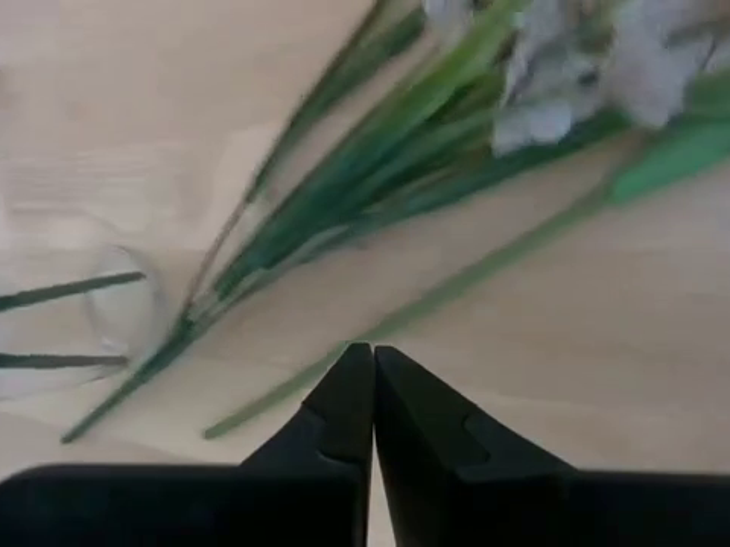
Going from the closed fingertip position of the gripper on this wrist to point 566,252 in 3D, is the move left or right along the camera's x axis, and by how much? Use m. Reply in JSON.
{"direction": "right", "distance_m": 0.057}

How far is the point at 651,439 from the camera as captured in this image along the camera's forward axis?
0.483 feet

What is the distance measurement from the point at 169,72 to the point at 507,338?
0.17 metres

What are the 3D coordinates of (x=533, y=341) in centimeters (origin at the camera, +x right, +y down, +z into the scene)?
(5.2, 2.1, 15.6)

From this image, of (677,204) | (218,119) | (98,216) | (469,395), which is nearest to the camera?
(677,204)

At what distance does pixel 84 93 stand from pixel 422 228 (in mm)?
168

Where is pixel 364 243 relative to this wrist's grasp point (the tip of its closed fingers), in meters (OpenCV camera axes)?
(-0.003, -0.030, 0.064)

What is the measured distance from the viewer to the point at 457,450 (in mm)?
62

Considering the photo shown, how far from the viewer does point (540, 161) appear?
0.436 ft

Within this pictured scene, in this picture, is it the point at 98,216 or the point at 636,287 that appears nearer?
the point at 636,287

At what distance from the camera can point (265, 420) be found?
19.6 centimetres

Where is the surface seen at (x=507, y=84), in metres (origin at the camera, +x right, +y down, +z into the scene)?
(0.035, -0.047, 0.125)

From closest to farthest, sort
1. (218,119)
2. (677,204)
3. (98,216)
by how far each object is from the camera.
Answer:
(677,204), (218,119), (98,216)

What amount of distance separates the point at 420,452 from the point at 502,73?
0.347 ft

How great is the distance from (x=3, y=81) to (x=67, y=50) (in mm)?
49

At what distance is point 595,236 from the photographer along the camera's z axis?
14.7 cm

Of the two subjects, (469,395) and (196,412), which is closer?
(469,395)

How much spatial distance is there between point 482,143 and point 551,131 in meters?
0.02

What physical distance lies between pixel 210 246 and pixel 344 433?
0.15m

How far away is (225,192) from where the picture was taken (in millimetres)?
192

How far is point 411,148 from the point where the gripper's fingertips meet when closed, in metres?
0.07

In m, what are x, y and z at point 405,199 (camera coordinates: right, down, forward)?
(0.012, -0.022, 0.147)

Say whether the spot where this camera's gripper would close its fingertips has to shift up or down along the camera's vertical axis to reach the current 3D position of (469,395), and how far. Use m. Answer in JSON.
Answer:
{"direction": "down", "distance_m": 0.021}

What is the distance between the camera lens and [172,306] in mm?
208

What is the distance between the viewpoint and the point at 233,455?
20.4cm

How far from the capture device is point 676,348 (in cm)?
14.3

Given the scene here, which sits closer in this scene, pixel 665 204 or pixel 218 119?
pixel 665 204
